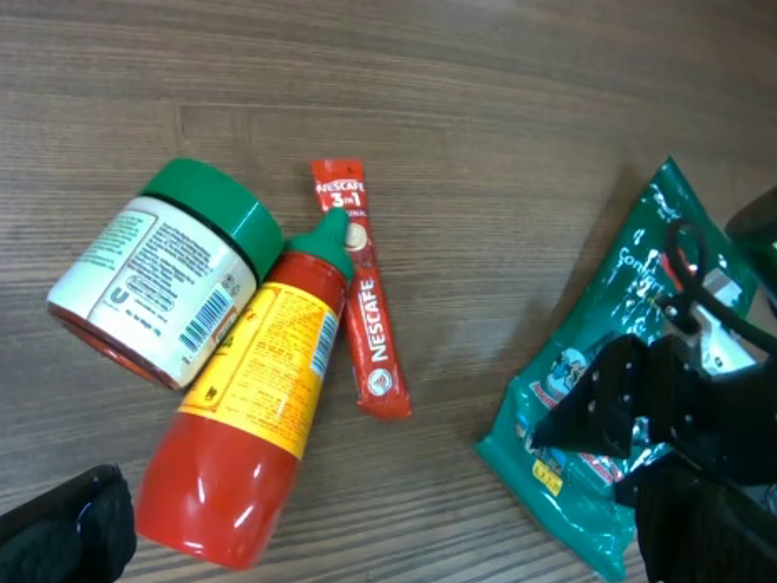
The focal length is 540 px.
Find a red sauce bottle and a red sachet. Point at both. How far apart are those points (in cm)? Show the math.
Red sauce bottle: pixel (218, 479), depth ≈ 21.0 cm
Red sachet: pixel (337, 173), depth ≈ 31.5 cm
Difference across the image ≈ 14.8 cm
Depth difference = 31.5 - 21.0 = 10.5 cm
Straight-line distance = √(difference across the image² + depth difference²) = √(14.8² + 10.5²) = 18.1 cm
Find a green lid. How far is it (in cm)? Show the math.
Location: (188, 183)
Edge pixels: (163, 168), (278, 254)
Span in pixels = √((278 - 163)² + (254 - 168)²) = 144 px
True span ≈ 6.1 cm
Depth = focal length × true span / span in pixels = 540 × 6.1 / 144 = 22.9 cm
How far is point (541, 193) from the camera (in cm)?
39.4
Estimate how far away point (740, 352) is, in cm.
32.3
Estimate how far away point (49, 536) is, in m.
0.07
